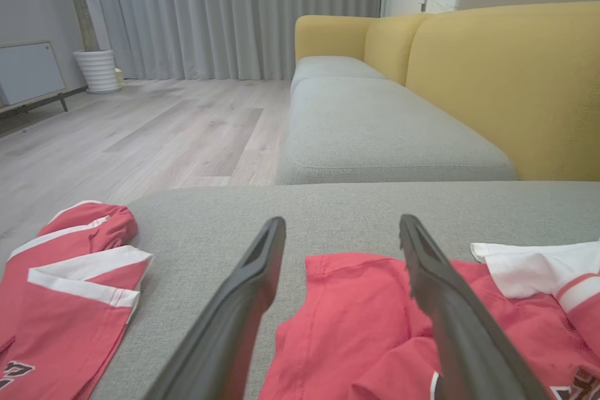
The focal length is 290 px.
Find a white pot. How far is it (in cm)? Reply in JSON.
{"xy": [94, 60], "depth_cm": 255.1}
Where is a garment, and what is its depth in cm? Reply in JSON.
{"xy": [41, 348], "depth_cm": 20.1}
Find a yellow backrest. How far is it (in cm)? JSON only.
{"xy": [573, 79], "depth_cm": 57.6}
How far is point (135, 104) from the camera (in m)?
2.34
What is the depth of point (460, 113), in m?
0.99
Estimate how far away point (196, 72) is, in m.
3.41
